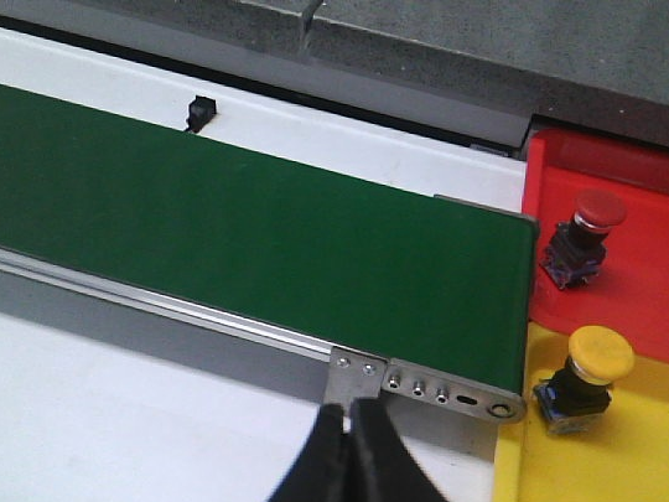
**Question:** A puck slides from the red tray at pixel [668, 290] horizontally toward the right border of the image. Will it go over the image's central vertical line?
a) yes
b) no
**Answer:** b) no

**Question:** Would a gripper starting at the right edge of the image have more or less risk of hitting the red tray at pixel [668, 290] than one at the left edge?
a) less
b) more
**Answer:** b) more

